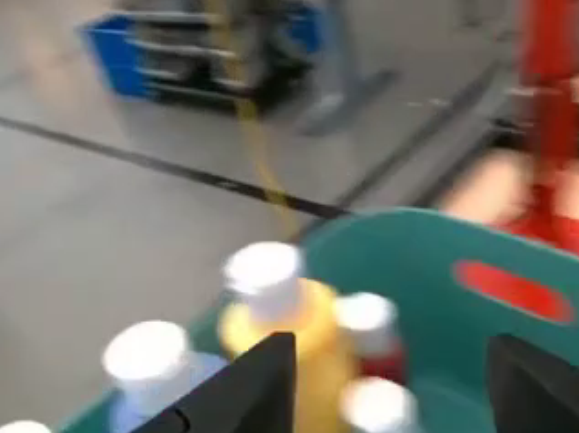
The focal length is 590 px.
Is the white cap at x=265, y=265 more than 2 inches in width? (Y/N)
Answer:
N
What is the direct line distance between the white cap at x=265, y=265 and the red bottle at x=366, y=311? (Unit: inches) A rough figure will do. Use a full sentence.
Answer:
Measured point to point, the white cap at x=265, y=265 and the red bottle at x=366, y=311 are 3 inches apart.
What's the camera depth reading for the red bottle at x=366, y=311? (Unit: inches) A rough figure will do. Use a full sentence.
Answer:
Measured from the camera, the red bottle at x=366, y=311 is 11 inches away.
